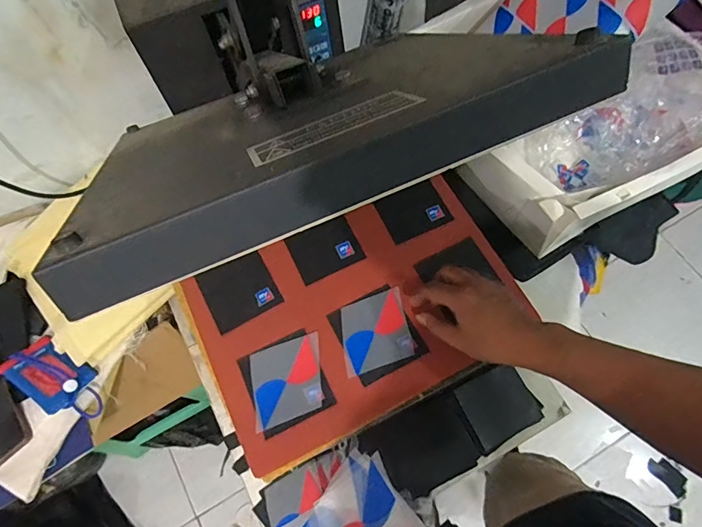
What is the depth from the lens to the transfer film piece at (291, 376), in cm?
51.6
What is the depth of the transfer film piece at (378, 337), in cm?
53.8
